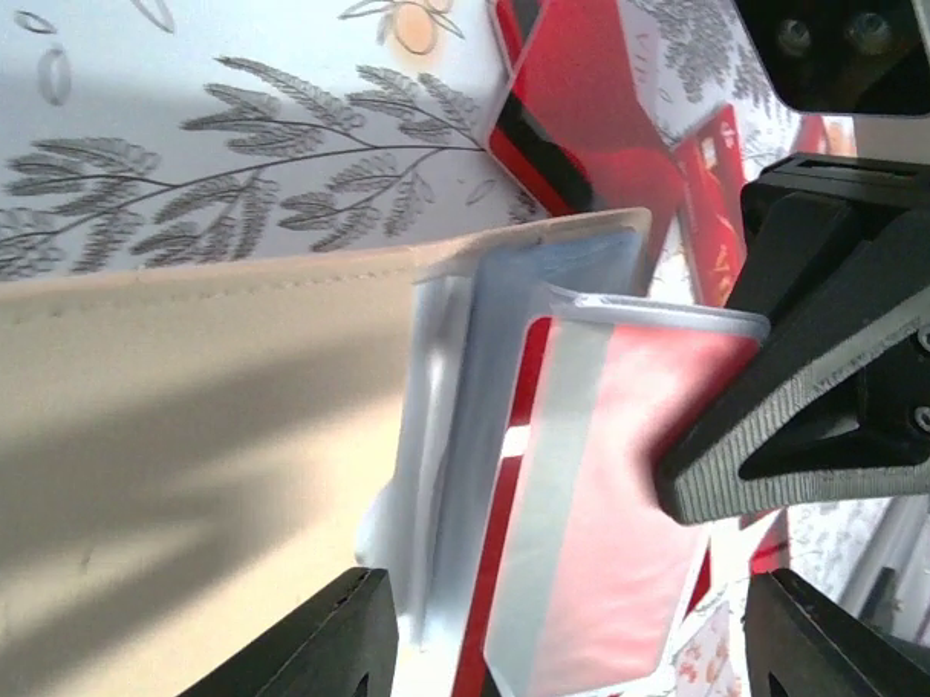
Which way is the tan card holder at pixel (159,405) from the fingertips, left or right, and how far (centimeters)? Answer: left 6.7 centimetres
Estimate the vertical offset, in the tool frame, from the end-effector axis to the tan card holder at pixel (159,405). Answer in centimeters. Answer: up 2.1 centimetres
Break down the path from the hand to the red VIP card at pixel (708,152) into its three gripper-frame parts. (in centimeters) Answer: right 5.2 centimetres, up 3.9 centimetres, forward 19.2 centimetres
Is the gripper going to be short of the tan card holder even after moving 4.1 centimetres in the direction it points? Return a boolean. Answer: false
